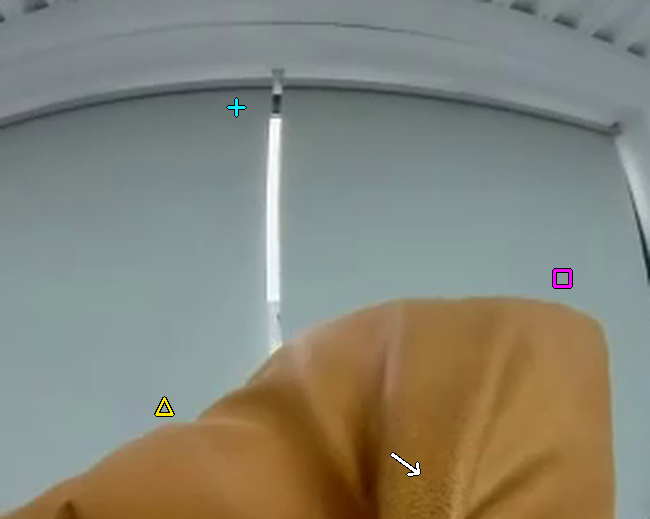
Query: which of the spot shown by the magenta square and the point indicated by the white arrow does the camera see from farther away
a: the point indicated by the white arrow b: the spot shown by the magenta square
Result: b
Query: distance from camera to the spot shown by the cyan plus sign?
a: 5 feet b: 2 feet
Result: a
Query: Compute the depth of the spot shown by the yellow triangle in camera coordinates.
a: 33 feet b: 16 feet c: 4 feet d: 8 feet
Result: c
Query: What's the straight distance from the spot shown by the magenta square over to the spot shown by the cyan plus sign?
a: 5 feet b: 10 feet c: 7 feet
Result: a
